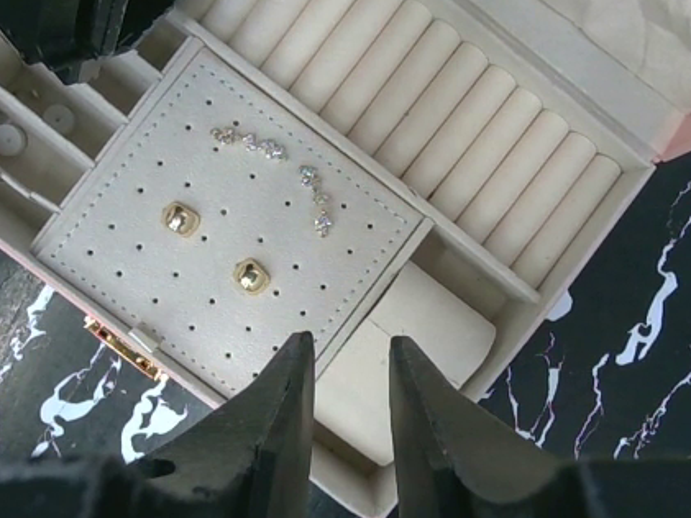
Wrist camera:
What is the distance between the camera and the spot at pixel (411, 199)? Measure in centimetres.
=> 23.6 centimetres
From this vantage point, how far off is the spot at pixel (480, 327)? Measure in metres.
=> 0.236 metres
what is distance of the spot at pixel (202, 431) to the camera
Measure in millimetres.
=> 89 millimetres
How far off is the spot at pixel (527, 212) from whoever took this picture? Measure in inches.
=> 9.7 inches
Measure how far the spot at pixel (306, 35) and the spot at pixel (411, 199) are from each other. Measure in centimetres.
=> 7.4 centimetres
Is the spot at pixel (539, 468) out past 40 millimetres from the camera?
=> yes
